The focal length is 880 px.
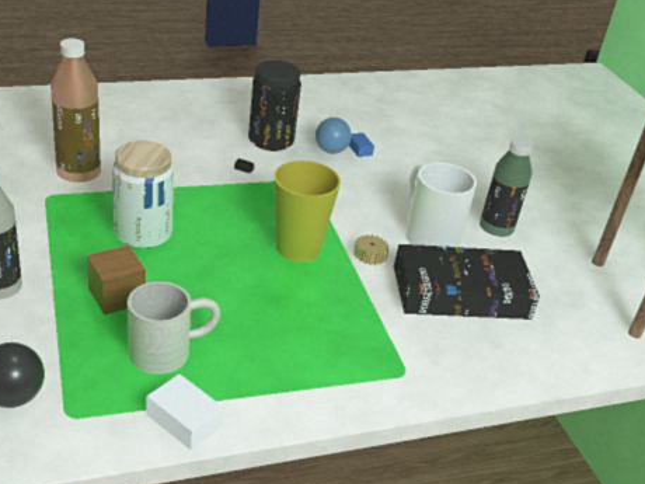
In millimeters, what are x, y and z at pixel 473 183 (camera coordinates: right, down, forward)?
(200, -78, 1183)

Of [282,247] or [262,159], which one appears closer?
[282,247]

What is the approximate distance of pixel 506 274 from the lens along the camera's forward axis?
112.0 cm

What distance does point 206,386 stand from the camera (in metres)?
0.953

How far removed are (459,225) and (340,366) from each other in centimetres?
29.3

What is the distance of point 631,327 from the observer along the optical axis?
1.110 m

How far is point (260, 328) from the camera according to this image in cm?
103.8

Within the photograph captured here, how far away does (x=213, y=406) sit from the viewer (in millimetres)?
892

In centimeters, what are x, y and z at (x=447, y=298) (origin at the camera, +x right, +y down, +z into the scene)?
(15.3, 6.9, 108.3)

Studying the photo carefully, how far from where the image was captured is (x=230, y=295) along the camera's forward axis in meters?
1.080

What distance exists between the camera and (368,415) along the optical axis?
3.116ft

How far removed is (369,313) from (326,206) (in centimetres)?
14.2

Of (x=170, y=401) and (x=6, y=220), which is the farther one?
(x=6, y=220)

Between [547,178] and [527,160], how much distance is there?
21.9cm

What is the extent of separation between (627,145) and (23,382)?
3.599 feet

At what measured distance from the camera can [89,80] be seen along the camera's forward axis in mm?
1166
